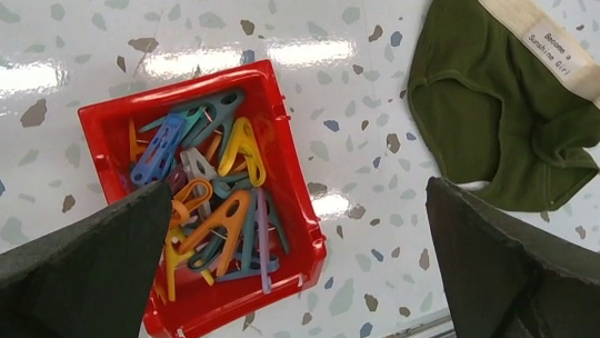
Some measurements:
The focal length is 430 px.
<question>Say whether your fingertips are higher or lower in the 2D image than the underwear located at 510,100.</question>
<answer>Lower</answer>
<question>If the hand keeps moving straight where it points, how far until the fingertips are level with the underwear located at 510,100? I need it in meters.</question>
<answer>0.228m</answer>
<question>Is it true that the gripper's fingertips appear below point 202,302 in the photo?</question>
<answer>No</answer>
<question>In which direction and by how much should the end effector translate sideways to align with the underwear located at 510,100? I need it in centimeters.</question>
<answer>Right 20.4cm</answer>
